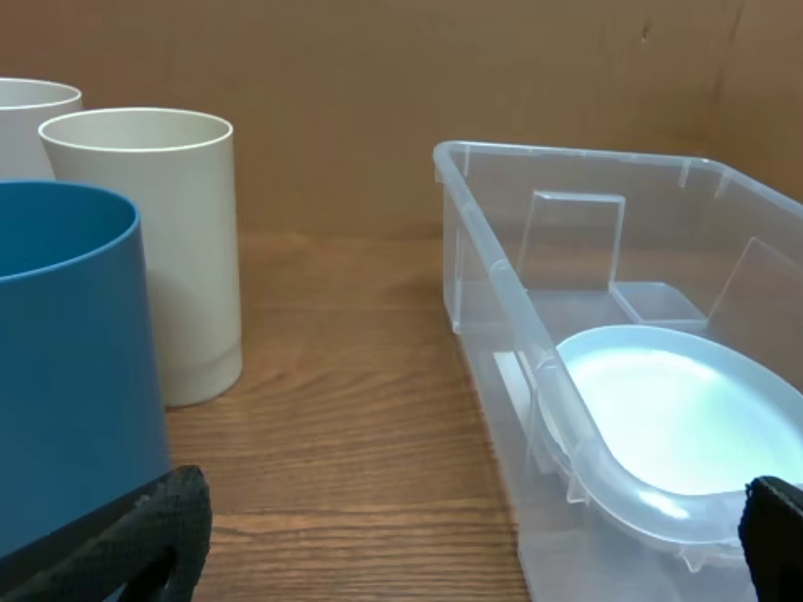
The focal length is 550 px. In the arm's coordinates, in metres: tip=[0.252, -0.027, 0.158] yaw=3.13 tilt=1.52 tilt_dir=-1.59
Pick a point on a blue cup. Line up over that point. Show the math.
Blue cup: pixel (56, 445)
Spot straight below the gripper: below the picture
Error right in the picture ≈ -0.144 m
Error up in the picture ≈ 0.078 m
Picture right, in the arm's axes = (cos(yaw), sin(yaw)) = (cos(3.13), sin(3.13)) = (-1.000, 0.012)
Picture up, in the arm's axes = (-sin(yaw), cos(yaw)) = (-0.012, -1.000)
Move = error right * picture right + error up * picture up = -0.144 * (-1.000, 0.012) + 0.078 * (-0.012, -1.000) = (0.143, -0.080) m
Goal = tip + move = (0.252, -0.027) + (0.143, -0.080) = (0.395, -0.107) m
Length of the move = sqrt(0.143^2 + (-0.080)^2) = 0.164 m
Lined up to begin with (within 0.02 m)? 0.164 >= 0.02, so no
